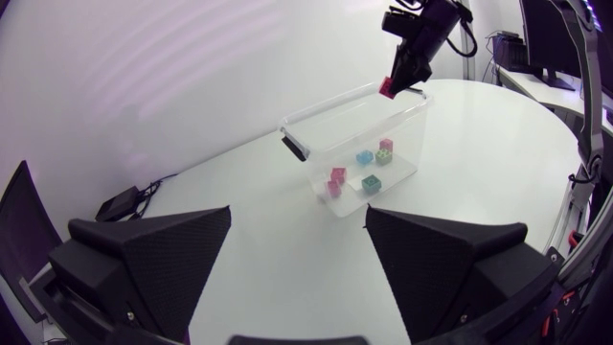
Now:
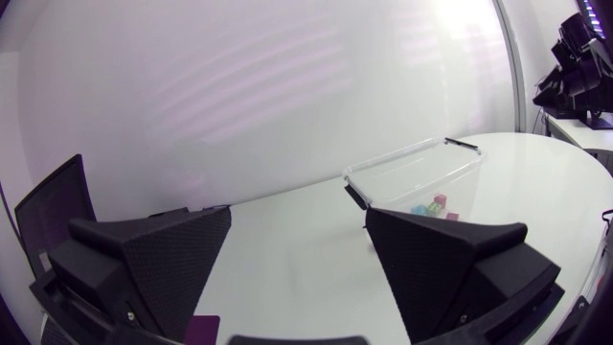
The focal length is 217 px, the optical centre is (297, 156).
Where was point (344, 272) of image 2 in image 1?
[294, 227]
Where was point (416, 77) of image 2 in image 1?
[355, 24]
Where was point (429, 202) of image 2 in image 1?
[375, 148]
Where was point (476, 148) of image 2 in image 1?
[421, 91]
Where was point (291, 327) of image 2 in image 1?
[252, 292]
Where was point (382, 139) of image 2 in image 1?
[322, 87]
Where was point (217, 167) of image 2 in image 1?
[157, 137]
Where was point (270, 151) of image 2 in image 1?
[207, 112]
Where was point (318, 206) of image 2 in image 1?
[261, 161]
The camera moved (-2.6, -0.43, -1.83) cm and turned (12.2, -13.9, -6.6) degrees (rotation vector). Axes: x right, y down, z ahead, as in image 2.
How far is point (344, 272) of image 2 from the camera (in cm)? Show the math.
Match in image 1: (294, 227)
Lens distortion: too large to triangulate
Depth by eye ≈ 39.7 cm
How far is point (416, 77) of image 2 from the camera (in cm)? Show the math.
Match in image 1: (355, 24)
Lens distortion: too large to triangulate
Depth by eye ≈ 79.7 cm
